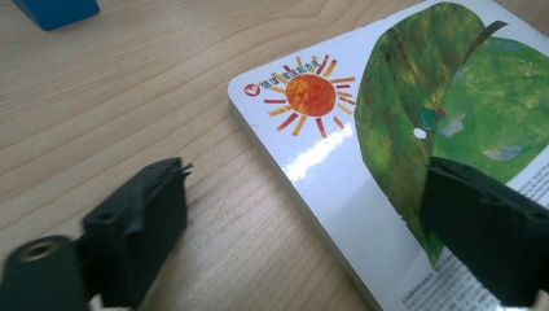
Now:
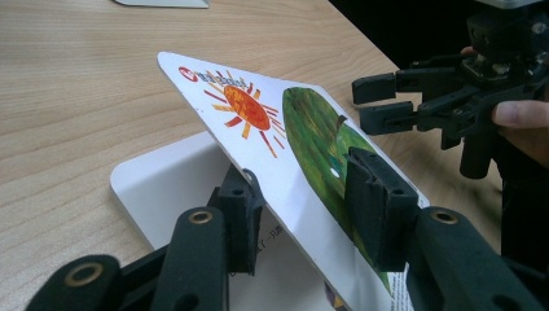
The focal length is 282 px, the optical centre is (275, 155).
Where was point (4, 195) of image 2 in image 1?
[137, 143]
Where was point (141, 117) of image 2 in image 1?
[239, 54]
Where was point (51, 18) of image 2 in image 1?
out of view
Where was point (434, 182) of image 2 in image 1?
out of view
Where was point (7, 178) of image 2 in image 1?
[136, 128]
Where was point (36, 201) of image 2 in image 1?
[163, 146]
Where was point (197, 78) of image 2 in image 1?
moved
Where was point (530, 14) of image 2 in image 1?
out of view
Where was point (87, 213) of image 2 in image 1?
[206, 154]
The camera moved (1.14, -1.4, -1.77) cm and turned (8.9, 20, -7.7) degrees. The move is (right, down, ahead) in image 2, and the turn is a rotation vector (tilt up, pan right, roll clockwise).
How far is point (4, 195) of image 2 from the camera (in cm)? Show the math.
In image 1: (137, 143)
Lens distortion: small
Corrected for the turn = (137, 143) rotated by (-8.9, -20, 7.7) degrees = (-17, 158)
Parallax in y = 158 - 195 = -37 px
Pixels from centre = 158 - 155 = 3 px
Depth = (focal length * move down - pixels from centre * move ahead) / parallax = (282 * (-1.4) - 3 * (-1.77)) / (-37) = (-394.8 - (-5.31)) / (-37) = -389.49 / (-37) = 10.5 cm
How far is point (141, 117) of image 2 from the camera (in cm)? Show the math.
In image 1: (239, 54)
Lens distortion: small
Corrected for the turn = (239, 54) rotated by (-8.9, -20, 7.7) degrees = (147, 83)
Parallax in y = 83 - 117 = -34 px
Pixels from centre = 83 - 155 = -72 px
Depth = (focal length * move down - pixels from centre * move ahead) / parallax = (282 * (-1.4) - (-72) * (-1.77)) / (-34) = (-394.8 - 127.44) / (-34) = -522.24 / (-34) = 15.4 cm
